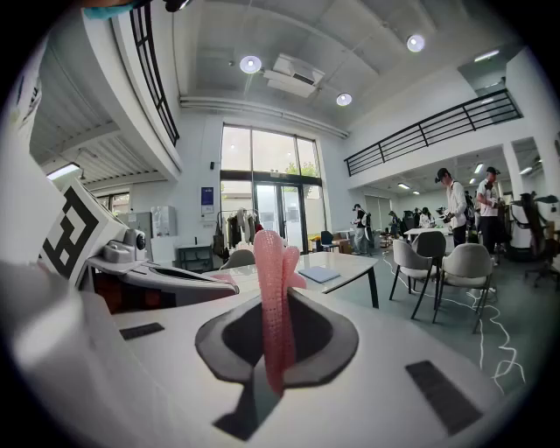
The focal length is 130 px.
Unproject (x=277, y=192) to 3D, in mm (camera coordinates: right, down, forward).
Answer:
(-153, -963, 4158)

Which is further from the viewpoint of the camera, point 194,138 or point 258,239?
point 194,138

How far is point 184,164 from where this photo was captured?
2.814 meters

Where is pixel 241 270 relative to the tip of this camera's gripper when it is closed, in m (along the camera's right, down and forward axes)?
(-0.298, 0.299, 0.805)

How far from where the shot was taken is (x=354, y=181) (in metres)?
4.622

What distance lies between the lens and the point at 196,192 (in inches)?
115.66

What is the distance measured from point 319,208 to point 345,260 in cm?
393.8

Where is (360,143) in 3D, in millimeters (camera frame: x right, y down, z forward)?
(3012, -3077, 4242)

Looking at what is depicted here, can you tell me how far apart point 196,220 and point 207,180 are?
1062mm

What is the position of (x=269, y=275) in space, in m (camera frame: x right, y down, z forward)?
(-0.009, 0.036, 0.088)

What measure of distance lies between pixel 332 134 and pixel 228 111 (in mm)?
4038

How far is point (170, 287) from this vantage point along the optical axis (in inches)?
3.06

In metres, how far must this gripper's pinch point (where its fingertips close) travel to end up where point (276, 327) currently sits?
0.036

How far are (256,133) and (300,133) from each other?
5.458 feet

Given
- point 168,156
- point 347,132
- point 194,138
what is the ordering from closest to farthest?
point 168,156, point 194,138, point 347,132

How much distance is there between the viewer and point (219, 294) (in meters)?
0.101

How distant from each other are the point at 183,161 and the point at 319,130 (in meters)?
4.904

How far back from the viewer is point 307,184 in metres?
4.573

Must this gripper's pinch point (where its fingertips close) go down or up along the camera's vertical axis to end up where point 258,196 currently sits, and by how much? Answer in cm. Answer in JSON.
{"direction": "up", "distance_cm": 86.0}

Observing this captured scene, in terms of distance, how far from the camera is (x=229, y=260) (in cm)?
150.8

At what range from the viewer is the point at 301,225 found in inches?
171.80

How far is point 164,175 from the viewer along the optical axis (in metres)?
2.323

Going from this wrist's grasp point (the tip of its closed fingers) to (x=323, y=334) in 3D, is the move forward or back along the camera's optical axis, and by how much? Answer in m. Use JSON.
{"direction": "back", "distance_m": 0.051}

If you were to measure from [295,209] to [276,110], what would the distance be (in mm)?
3338

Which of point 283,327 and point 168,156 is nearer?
point 283,327

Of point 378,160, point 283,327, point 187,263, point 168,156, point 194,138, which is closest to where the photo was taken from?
point 283,327

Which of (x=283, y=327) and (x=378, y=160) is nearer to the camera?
(x=283, y=327)
